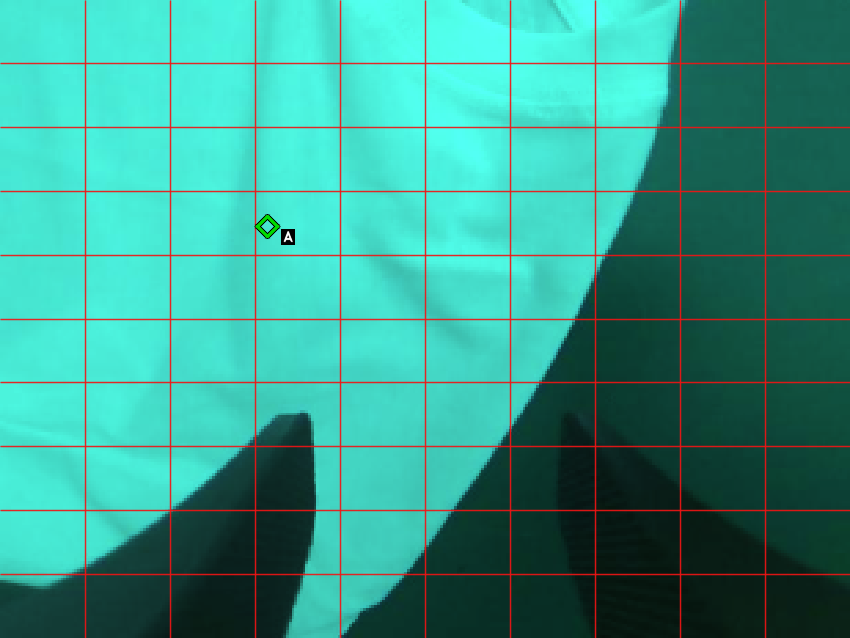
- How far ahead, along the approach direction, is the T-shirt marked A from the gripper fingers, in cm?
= 10.3
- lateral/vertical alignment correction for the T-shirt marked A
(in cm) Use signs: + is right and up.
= [-5.2, 1.7]
